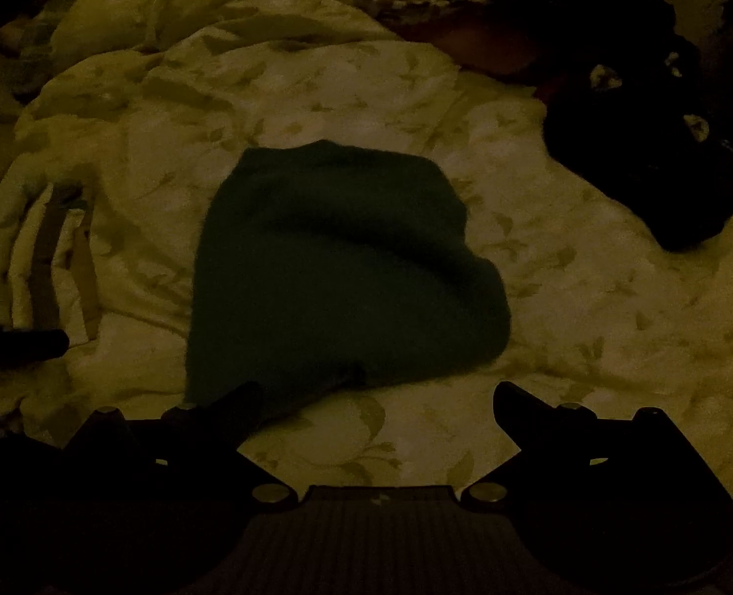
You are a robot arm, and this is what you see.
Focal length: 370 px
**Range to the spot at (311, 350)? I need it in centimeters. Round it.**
Approximately 33 cm.

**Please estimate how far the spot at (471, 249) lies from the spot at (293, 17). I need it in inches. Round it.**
Around 17 in, point to point.

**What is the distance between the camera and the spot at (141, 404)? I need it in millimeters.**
302 mm.

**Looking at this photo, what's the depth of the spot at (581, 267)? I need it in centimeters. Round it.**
38 cm, roughly.

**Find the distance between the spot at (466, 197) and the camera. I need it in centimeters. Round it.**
That's 40 cm.

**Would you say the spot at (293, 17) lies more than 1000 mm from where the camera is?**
Nope.

